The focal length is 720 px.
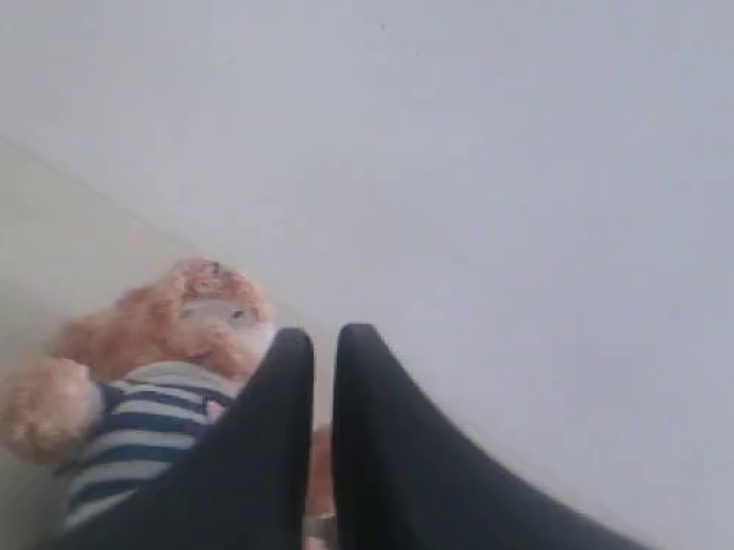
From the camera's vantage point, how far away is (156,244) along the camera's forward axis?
0.667 metres

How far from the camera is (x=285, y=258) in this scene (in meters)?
0.727

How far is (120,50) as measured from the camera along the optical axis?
0.600 meters

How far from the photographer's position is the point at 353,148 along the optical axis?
26.44 inches

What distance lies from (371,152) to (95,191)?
0.263 meters

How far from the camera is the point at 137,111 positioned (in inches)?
24.79

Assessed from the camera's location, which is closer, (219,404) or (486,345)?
(219,404)

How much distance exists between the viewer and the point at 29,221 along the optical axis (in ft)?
1.801

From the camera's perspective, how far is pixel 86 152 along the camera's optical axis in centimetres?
64.4

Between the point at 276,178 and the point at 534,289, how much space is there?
0.994 ft

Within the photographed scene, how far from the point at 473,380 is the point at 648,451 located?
0.260m

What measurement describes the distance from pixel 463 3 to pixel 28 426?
1.594ft

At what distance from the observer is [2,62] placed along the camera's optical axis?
23.39 inches

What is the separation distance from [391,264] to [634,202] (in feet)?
0.819

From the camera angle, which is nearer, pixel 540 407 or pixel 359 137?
pixel 359 137

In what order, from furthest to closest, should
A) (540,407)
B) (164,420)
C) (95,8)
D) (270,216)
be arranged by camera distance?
(540,407), (270,216), (95,8), (164,420)

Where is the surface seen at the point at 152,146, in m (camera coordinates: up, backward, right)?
(0.118, -0.648, -0.198)

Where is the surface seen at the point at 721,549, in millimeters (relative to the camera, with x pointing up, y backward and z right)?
(-370, -1046, 480)

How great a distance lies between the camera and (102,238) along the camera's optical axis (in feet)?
1.987

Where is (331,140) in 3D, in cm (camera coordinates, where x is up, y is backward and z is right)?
(12.6, -66.5, -3.3)

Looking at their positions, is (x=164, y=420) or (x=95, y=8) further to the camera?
(x=95, y=8)

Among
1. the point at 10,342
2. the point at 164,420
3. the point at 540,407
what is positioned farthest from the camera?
the point at 540,407

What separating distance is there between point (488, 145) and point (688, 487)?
0.568 metres
